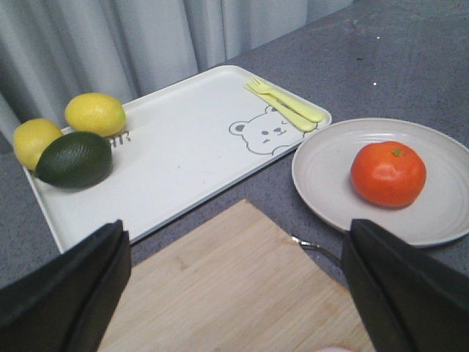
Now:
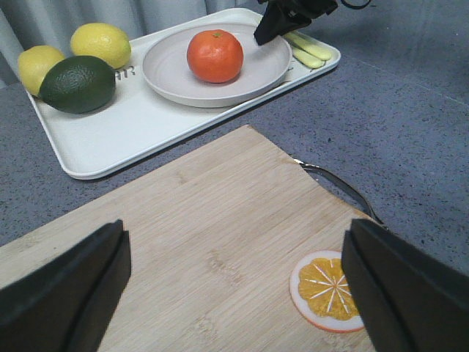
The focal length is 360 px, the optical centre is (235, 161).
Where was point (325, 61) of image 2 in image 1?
[316, 123]
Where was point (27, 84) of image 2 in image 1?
[23, 160]
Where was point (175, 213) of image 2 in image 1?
[177, 306]
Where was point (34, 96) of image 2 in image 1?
[30, 170]
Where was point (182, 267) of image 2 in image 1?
out of view
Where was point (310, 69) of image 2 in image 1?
[303, 132]
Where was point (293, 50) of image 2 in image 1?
[284, 111]
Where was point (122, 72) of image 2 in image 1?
[117, 138]
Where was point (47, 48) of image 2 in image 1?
[42, 122]
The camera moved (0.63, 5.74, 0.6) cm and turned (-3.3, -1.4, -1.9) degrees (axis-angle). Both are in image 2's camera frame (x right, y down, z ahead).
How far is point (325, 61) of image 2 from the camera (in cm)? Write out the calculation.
Same point in image 1: (316, 123)
Lens distortion: small
Without the rotation = (316, 123) rotated by (3.3, 1.4, 1.9) degrees = (328, 104)
Shift in y = 104 - 61 = 43 px
Pixels from centre = 104 - 161 = -57 px
Depth = (focal length * move down - pixels from centre * move ahead) / shift = (360 * 5.74 - (-57) * 0.6) / 43 = (2066.4 - (-34.2)) / 43 = 2100.6 / 43 = 48.9 cm
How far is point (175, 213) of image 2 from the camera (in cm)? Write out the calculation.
Same point in image 1: (177, 306)
Lens distortion: small
Without the rotation = (177, 306) rotated by (3.3, 1.4, 1.9) degrees = (183, 280)
Shift in y = 280 - 213 = 67 px
Pixels from centre = 280 - 161 = 119 px
Depth = (focal length * move down - pixels from centre * move ahead) / shift = (360 * 5.74 - 119 * 0.6) / 67 = (2066.4 - 71.4) / 67 = 1995 / 67 = 29.8 cm
